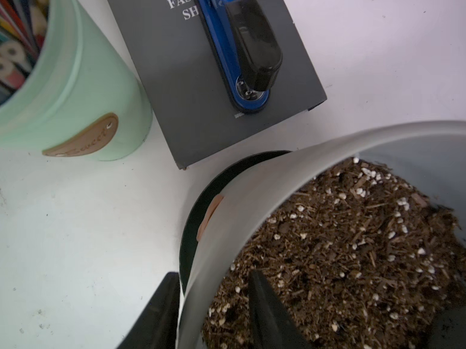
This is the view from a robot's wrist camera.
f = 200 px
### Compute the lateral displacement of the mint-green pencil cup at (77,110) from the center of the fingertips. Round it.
left: 8 centimeters

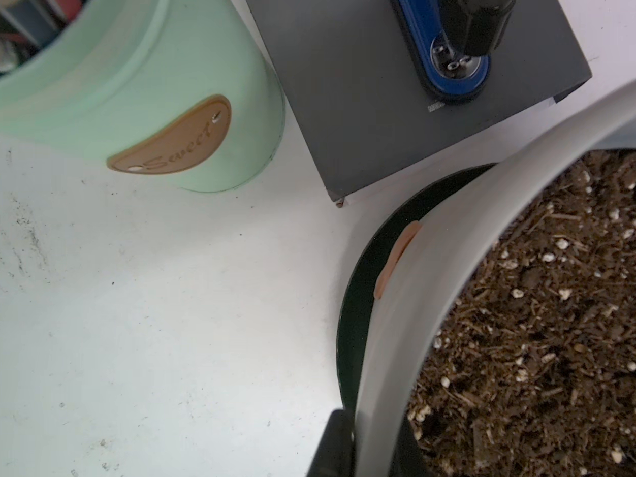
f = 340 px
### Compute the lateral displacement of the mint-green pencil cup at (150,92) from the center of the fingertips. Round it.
left: 8 centimeters

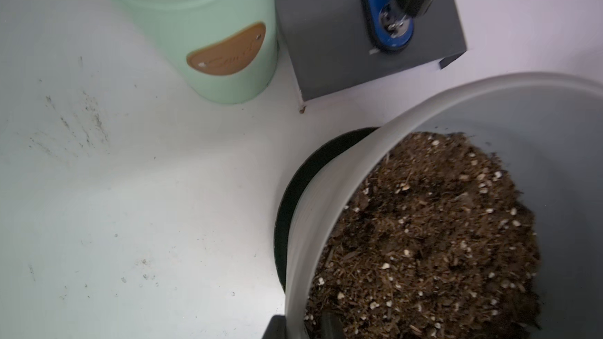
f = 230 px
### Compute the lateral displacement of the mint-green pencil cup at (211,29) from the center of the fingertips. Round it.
left: 5 centimeters

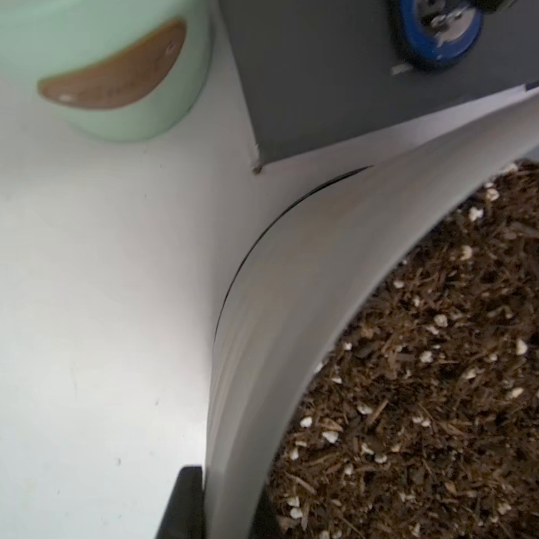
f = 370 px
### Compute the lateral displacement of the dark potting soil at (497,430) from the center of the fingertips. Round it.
right: 12 centimeters

